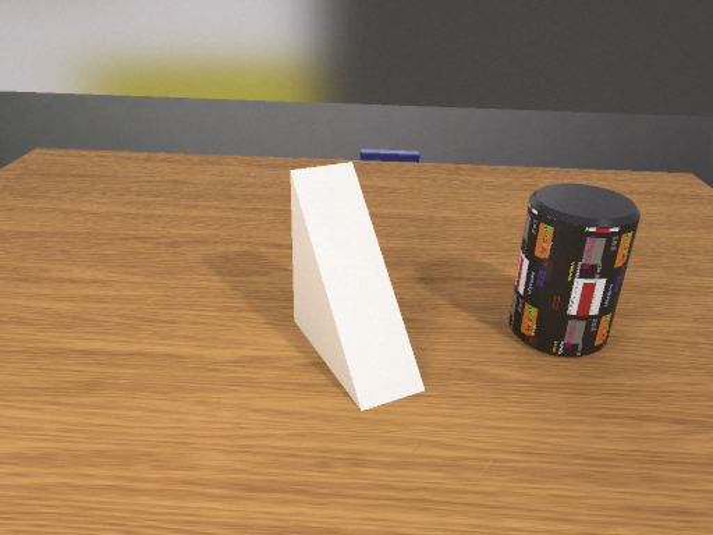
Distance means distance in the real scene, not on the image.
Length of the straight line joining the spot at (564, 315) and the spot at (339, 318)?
~6 in
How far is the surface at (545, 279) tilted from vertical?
~0 degrees
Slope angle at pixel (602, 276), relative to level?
~90 degrees
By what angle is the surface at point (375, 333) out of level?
~47 degrees
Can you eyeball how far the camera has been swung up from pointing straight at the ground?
~62 degrees
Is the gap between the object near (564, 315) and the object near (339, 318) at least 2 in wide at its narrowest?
yes
